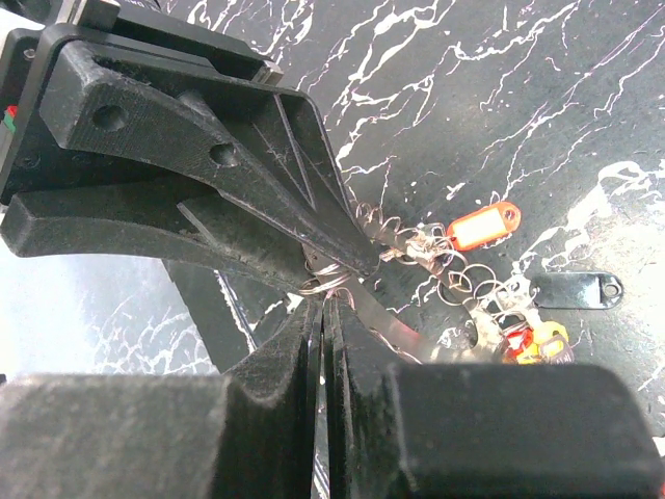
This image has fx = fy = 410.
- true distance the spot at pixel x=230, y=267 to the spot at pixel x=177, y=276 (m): 0.30
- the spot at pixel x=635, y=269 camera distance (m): 0.23
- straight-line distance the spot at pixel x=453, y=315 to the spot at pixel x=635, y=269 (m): 0.11
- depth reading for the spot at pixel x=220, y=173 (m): 0.13
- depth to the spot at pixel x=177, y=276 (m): 0.43
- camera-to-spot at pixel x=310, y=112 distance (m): 0.17
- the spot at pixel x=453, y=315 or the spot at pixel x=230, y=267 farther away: spot at pixel x=453, y=315
